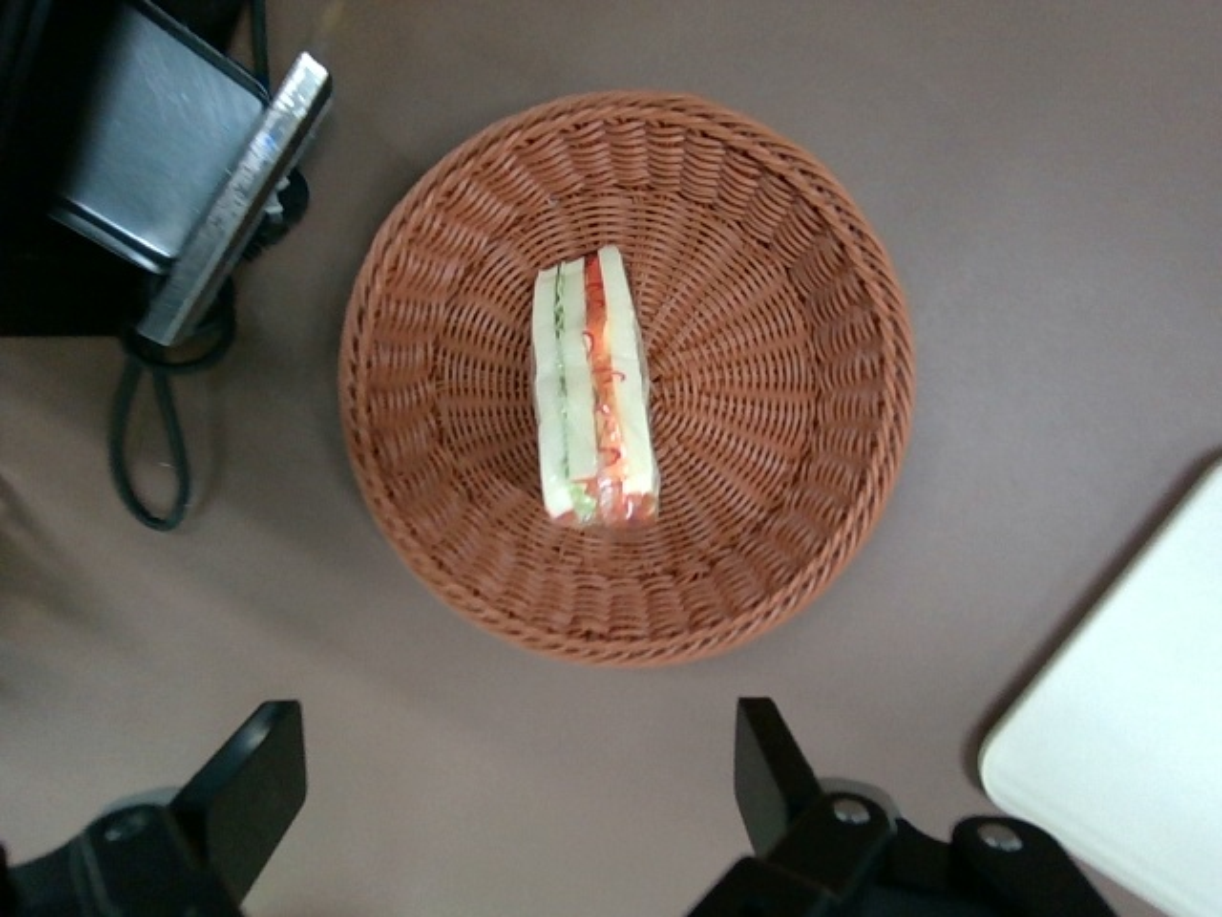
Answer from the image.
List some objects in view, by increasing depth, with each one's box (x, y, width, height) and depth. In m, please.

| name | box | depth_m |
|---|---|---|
| wrapped sandwich | [533, 246, 126, 281] | 0.316 |
| brown wicker basket | [340, 92, 573, 573] | 0.407 |
| white rectangular board | [981, 462, 241, 455] | 0.456 |

